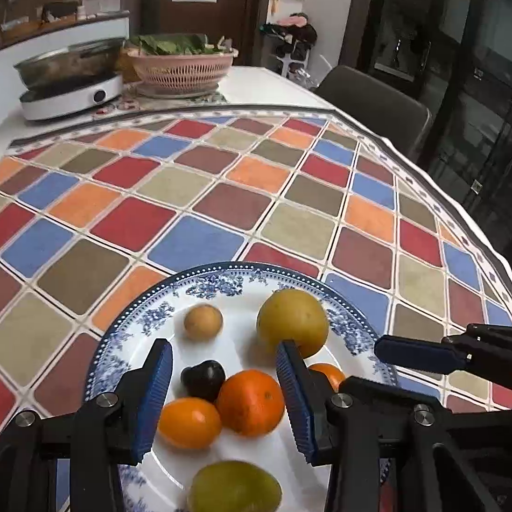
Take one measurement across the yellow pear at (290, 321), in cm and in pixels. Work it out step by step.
Actual size ≈ 4.8 cm
Endpoints: (257, 315), (329, 329)
Size in the image = √((329 - 257)² + (329 - 315)²) = 73 px
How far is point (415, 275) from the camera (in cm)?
26.3
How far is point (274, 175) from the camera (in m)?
0.351
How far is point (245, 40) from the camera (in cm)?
165.7
